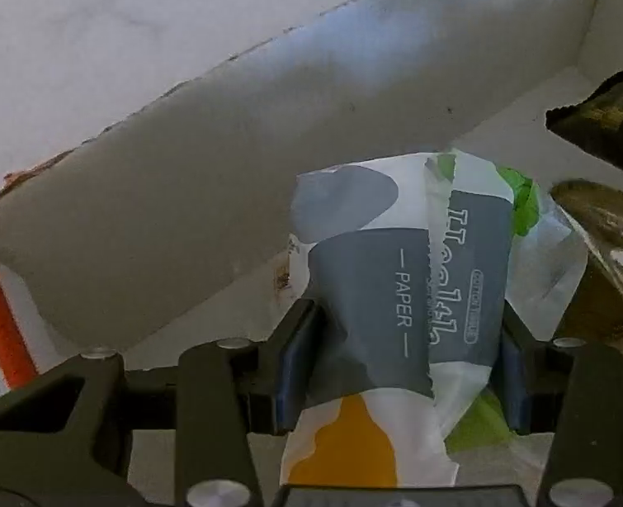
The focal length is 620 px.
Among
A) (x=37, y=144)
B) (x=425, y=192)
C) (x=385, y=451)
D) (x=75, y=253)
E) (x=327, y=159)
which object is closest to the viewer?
(x=385, y=451)

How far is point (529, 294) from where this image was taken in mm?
146

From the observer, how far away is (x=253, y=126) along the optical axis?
0.625 ft

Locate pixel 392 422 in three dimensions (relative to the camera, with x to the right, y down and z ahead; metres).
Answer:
(0.015, 0.033, 0.116)

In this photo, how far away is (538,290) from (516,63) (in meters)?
0.15

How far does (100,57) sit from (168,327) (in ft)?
0.56

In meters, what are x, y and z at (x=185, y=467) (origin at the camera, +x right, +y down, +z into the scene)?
(-0.016, 0.026, 0.071)

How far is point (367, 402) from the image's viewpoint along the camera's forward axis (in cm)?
11.9

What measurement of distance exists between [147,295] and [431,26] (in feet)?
0.46

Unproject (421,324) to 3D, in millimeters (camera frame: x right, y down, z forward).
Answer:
(22, 15, 127)

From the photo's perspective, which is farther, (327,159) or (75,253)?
(327,159)

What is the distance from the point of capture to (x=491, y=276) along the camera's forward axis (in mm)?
128

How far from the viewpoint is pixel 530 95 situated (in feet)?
0.94

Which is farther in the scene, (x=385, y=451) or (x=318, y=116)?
(x=318, y=116)

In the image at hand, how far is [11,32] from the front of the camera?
341mm

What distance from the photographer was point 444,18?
8.05 inches

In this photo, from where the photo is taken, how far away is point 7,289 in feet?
0.51

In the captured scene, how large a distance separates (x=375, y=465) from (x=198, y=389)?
0.04 m

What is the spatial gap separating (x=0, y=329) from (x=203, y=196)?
83 millimetres

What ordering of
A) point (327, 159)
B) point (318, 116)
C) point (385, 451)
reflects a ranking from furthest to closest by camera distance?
point (327, 159) → point (318, 116) → point (385, 451)

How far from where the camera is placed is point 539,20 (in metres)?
0.24

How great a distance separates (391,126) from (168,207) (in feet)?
0.32

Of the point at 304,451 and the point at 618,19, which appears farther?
the point at 618,19
